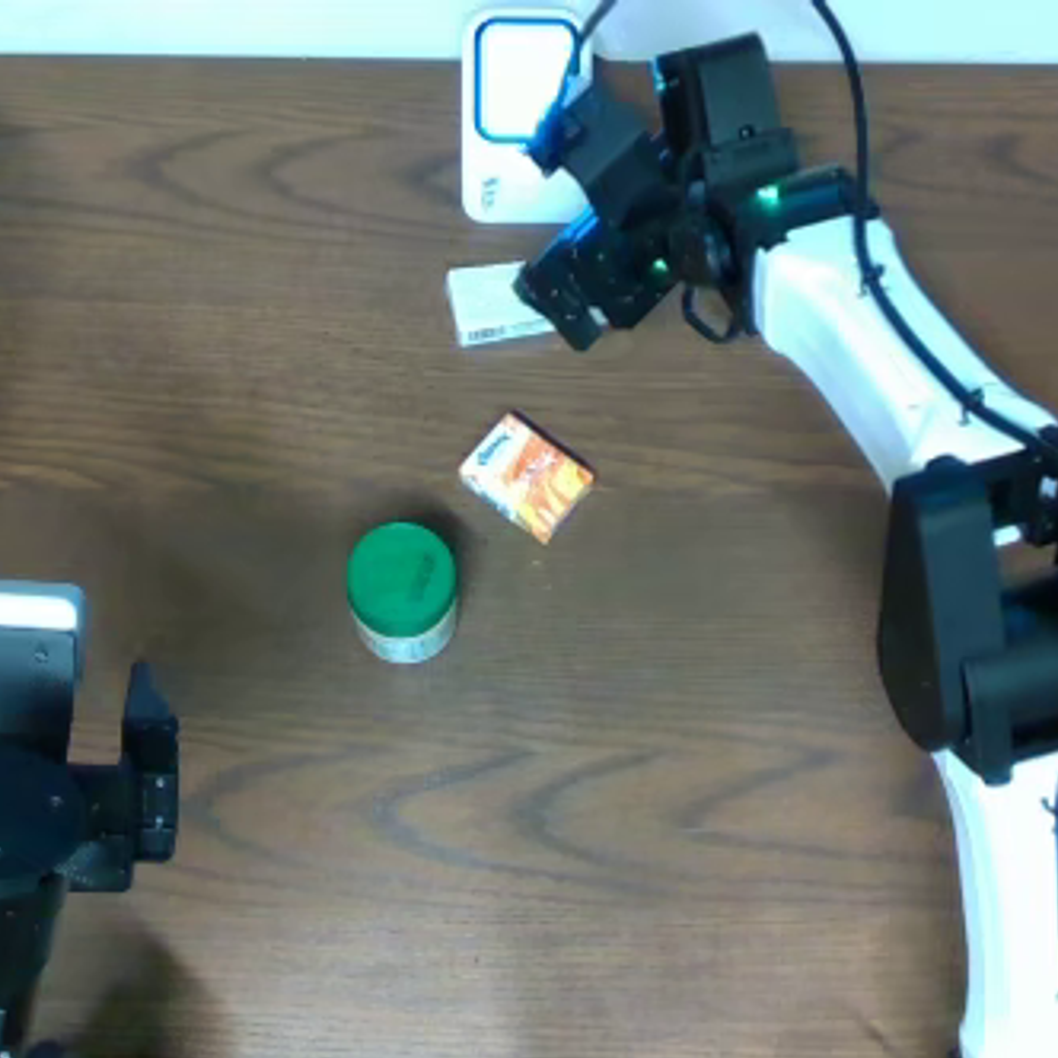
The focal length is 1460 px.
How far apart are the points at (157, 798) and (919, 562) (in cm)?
31.1
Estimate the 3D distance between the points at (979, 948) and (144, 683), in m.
0.396
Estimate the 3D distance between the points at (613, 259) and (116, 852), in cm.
47.9
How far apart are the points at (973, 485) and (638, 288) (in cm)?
36.0
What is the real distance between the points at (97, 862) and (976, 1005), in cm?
41.6
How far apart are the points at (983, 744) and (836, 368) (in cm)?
18.1
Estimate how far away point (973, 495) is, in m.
0.557
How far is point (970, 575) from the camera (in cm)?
56.1
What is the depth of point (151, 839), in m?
0.586
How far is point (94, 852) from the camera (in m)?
0.560
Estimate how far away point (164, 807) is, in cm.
57.6
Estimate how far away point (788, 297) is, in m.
0.681
